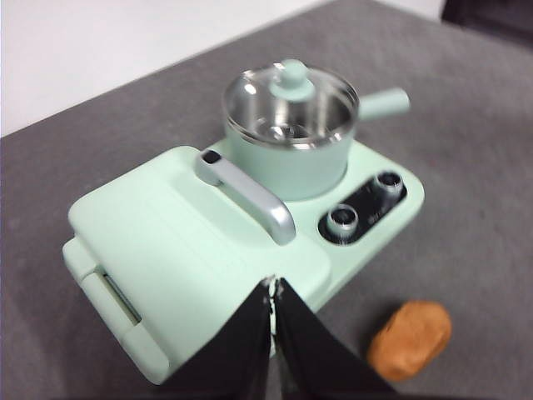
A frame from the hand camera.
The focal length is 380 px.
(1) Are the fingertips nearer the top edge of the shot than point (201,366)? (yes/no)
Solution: yes
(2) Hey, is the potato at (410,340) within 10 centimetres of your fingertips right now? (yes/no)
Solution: no
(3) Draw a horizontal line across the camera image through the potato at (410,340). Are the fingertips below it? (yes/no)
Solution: no
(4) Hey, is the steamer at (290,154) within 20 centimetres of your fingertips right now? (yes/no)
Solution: no
